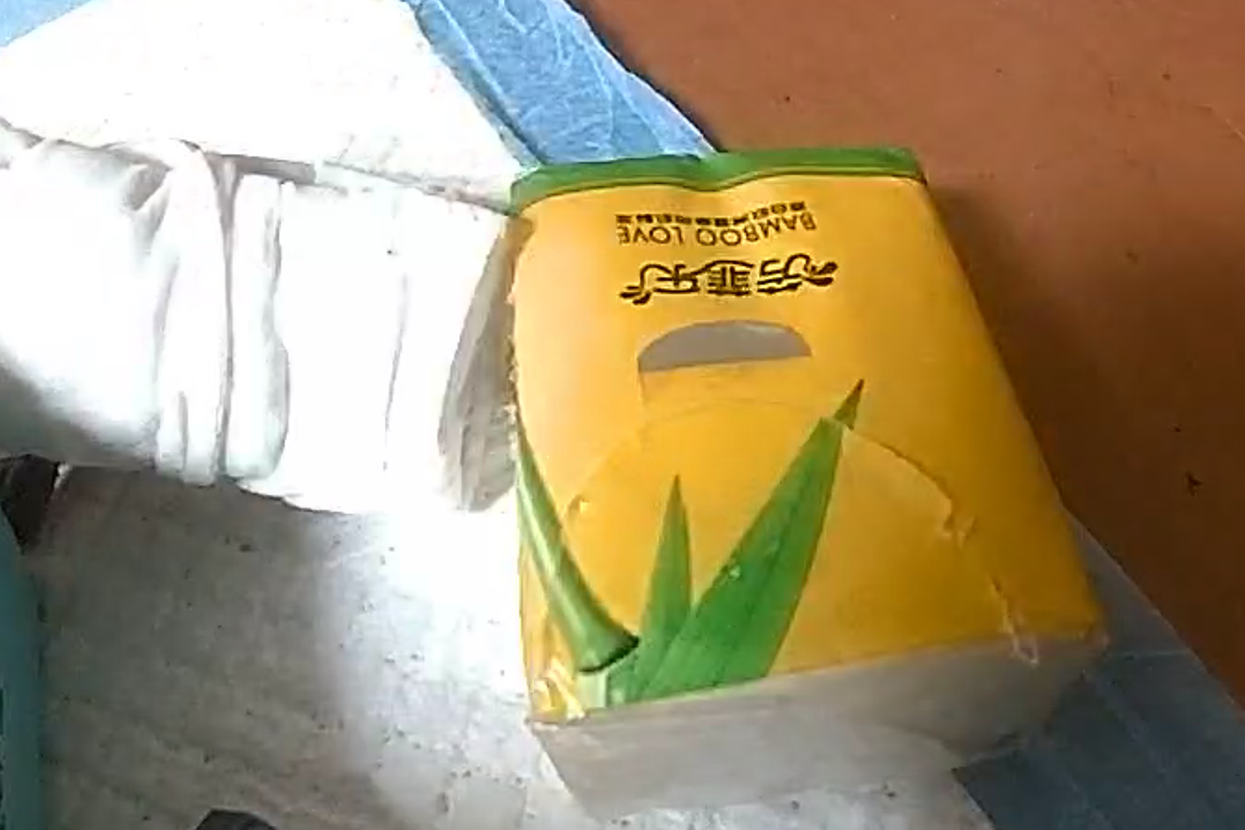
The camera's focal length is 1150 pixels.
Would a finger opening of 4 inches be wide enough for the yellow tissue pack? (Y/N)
Y
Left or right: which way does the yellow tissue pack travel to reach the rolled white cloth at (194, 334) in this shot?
left
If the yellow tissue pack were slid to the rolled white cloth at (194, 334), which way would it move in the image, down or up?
up
